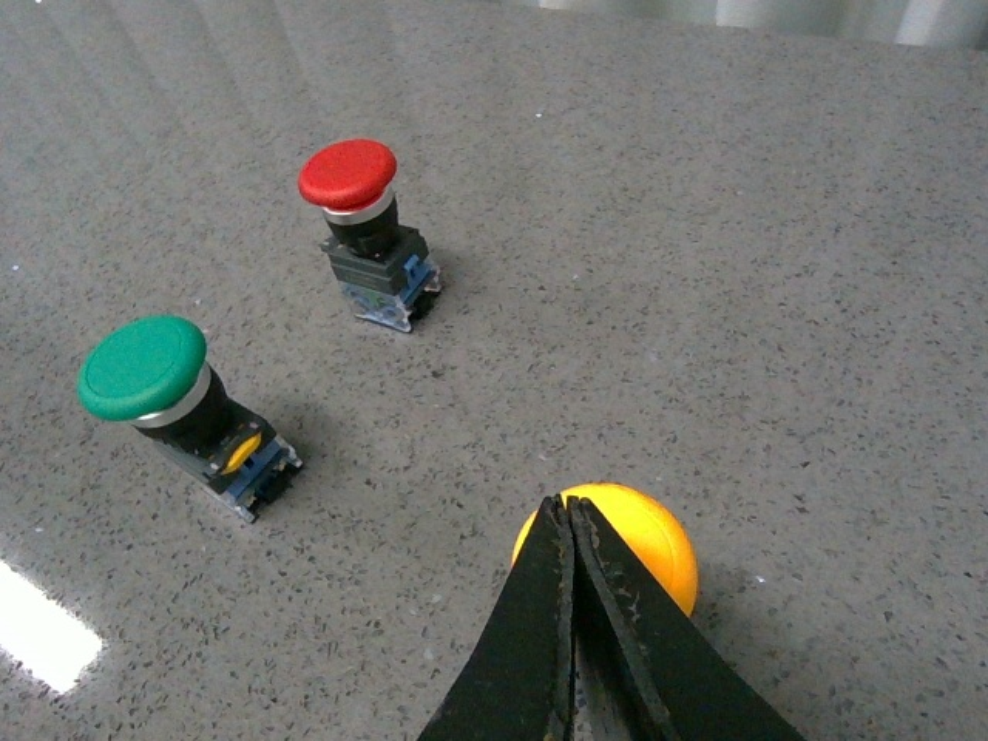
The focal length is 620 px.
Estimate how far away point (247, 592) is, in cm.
21.8
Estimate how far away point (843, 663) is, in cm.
18.1
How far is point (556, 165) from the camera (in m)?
0.352
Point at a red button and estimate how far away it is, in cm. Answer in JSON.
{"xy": [348, 176], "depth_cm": 23.5}
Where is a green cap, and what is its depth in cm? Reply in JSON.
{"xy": [145, 366], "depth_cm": 18.5}
